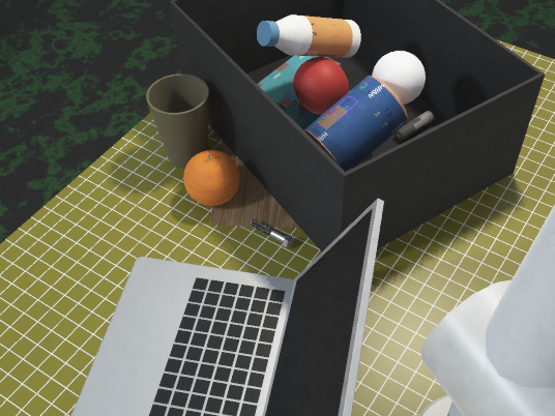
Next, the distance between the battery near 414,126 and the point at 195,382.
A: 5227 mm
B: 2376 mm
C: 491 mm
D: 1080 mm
C: 491 mm
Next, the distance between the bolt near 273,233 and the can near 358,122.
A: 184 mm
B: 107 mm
A: 184 mm
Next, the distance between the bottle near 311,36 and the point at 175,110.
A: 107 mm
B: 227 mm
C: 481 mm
B: 227 mm
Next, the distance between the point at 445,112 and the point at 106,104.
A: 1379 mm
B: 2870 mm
A: 1379 mm
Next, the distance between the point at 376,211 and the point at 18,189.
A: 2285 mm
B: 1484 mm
B: 1484 mm
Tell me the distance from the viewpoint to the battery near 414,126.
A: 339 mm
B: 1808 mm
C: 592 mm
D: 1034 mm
D: 1034 mm
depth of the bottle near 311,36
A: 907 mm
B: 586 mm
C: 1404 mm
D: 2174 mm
A: 907 mm
